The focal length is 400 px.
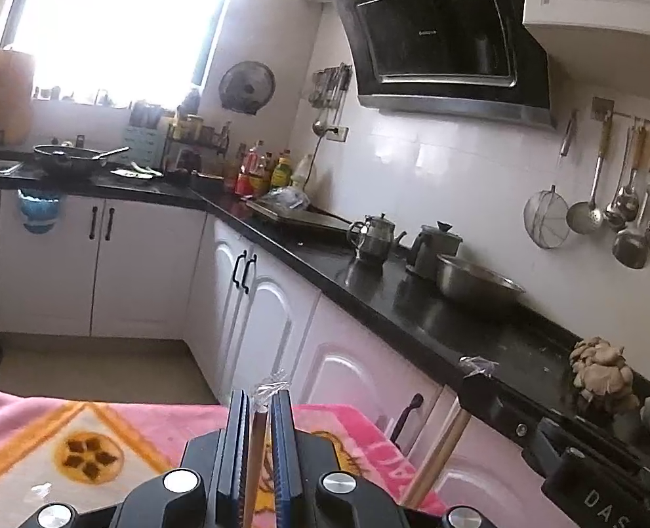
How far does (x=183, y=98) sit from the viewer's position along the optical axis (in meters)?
1.88

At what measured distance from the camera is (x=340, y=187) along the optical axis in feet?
6.00

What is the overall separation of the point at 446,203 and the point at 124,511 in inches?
53.86

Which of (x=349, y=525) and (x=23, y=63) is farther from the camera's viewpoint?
(x=23, y=63)

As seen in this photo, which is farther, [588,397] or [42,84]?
[42,84]

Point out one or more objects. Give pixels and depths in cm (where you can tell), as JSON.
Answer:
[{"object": "wall", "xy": [445, 174], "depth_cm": 134.6}, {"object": "black countertop", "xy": [456, 317]}, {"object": "steel bowl", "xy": [479, 284], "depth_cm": 95.2}]

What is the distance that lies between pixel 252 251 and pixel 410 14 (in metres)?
0.99

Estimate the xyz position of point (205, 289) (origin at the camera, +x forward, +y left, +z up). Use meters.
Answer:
(1.520, 0.461, -0.096)

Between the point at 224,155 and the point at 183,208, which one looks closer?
the point at 183,208

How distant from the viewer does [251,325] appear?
3.918 ft

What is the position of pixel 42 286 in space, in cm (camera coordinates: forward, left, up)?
(126.6, 106.2, -6.1)

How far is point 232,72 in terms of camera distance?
1903 millimetres

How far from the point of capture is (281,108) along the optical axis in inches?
83.32

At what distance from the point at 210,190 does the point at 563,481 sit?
5.956ft

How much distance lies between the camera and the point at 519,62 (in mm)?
959

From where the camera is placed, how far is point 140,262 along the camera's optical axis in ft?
4.80

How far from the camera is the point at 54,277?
1.28 metres

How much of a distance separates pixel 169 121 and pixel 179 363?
1.18 metres
